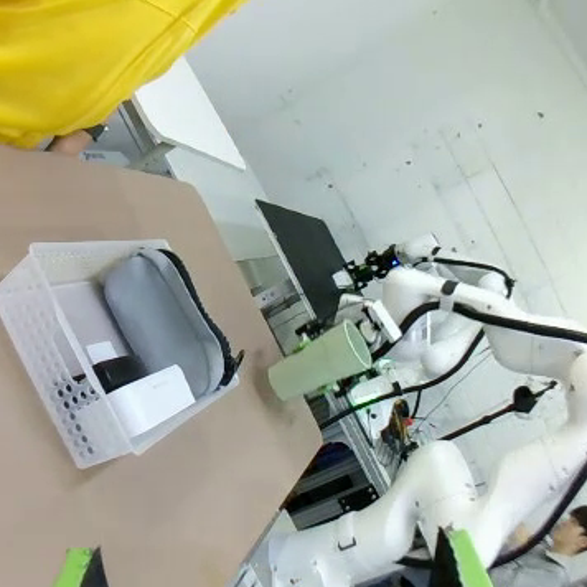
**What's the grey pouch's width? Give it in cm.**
9.7cm

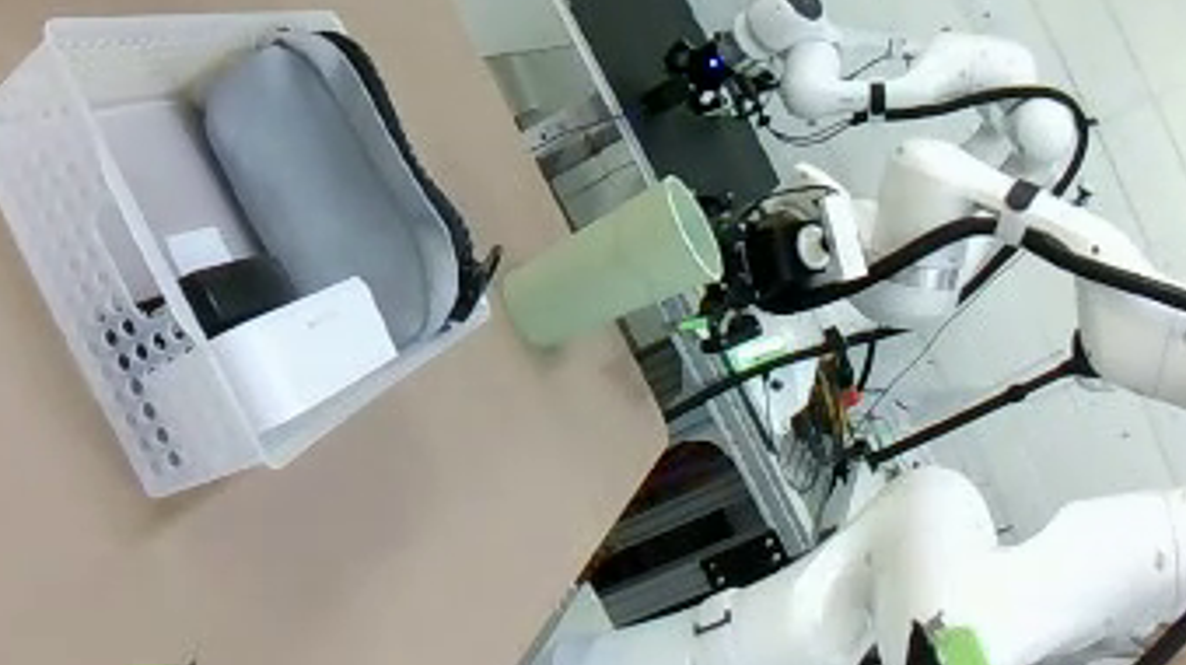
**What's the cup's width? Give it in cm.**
7.4cm

